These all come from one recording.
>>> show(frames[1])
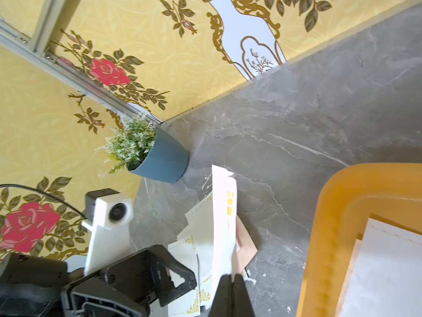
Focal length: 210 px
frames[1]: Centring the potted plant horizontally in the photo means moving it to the right.
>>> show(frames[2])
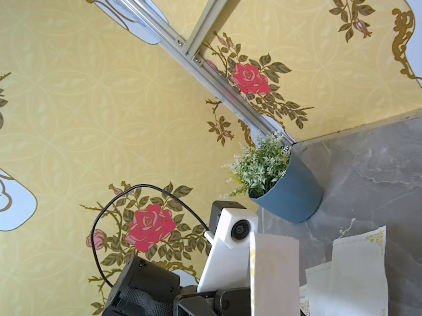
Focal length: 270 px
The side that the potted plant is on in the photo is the right.
